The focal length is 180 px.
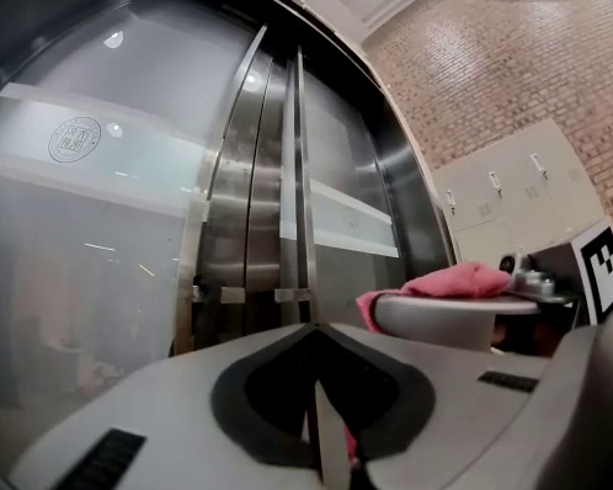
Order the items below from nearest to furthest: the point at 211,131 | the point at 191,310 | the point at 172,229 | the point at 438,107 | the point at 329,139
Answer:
the point at 191,310, the point at 172,229, the point at 211,131, the point at 329,139, the point at 438,107

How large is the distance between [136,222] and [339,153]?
0.824m

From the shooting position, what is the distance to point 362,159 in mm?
967

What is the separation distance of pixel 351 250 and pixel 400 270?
0.409m

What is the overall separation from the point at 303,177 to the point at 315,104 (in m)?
0.666

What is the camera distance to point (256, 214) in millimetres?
438

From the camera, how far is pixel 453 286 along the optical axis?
0.336ft

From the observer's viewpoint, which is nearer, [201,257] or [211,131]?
[201,257]

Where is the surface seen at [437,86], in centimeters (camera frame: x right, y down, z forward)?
(136.9, -161.7, 130.0)

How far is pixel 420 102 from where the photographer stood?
146.7cm

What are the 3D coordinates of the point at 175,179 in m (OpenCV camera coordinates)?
(-0.282, -0.140, 0.335)

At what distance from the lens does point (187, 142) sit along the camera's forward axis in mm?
365

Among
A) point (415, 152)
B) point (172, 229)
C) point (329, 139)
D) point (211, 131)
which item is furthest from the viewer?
point (415, 152)

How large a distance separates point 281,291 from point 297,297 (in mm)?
41

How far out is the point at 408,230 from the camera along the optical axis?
975mm

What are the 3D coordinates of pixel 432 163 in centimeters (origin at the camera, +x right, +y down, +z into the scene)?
(112.2, -71.5, 137.5)

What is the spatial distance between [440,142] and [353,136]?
1.017 m

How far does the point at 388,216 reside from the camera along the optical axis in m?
0.969

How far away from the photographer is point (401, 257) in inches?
37.39

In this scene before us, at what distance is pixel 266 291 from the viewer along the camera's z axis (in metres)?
0.407

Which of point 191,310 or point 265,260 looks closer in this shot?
point 191,310

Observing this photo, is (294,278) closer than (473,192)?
Yes

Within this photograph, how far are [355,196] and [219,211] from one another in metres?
0.600
